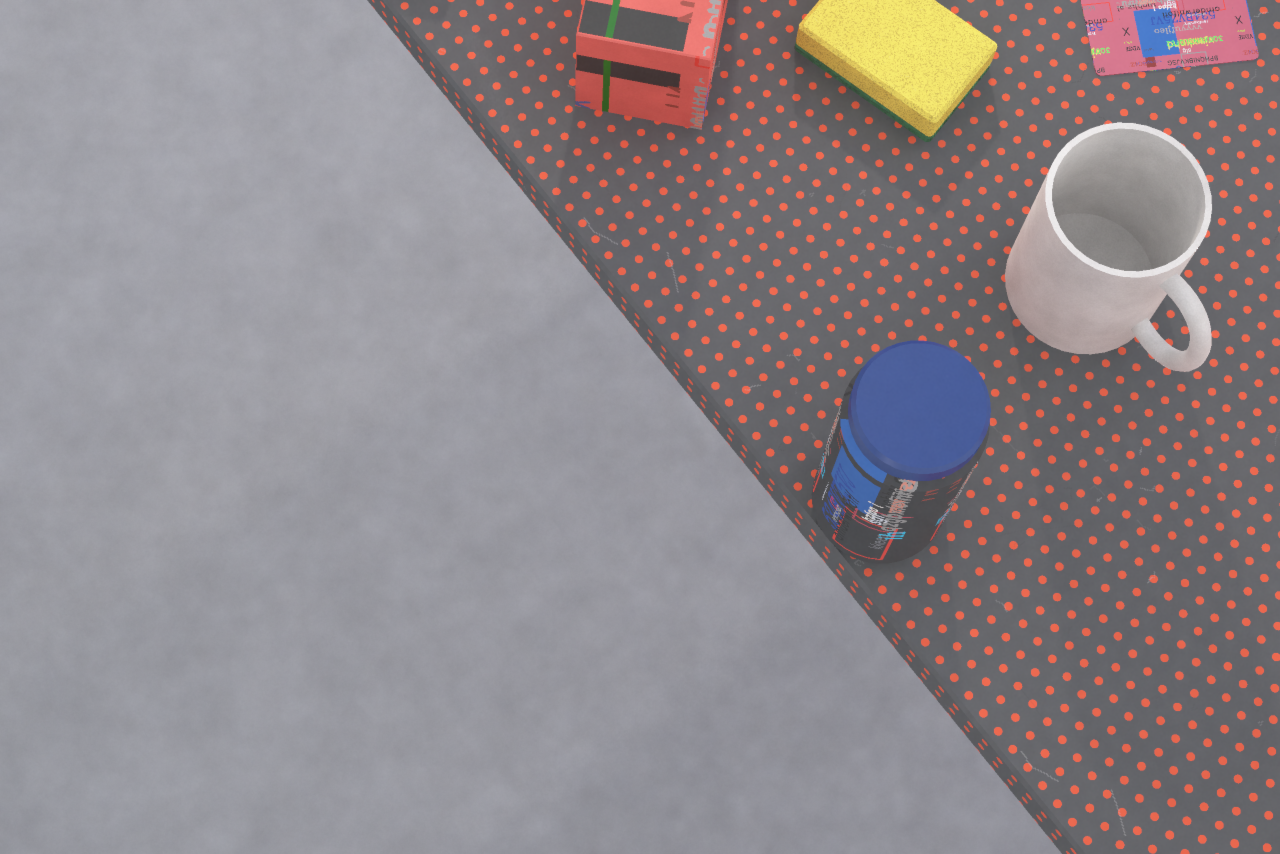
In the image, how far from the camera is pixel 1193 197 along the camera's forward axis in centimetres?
112.5

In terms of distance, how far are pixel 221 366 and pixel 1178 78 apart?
3.738ft

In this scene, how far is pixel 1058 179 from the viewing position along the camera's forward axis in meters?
1.152

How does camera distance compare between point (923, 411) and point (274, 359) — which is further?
point (274, 359)

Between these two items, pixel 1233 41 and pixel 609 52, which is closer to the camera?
pixel 609 52

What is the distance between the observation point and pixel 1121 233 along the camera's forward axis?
1.212 metres

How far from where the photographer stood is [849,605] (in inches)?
83.51

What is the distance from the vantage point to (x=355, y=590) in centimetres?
211.2

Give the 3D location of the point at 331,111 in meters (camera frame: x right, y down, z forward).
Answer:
(-0.286, -0.293, 2.248)

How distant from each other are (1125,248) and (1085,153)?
0.088m

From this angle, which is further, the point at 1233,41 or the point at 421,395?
the point at 421,395

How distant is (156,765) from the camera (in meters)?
2.060

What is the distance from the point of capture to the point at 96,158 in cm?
222.6

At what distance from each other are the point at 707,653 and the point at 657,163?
0.945m

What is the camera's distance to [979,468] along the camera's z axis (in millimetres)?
1177

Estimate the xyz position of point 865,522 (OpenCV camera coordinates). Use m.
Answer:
(0.102, 0.043, 1.097)

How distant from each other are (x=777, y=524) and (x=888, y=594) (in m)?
0.985
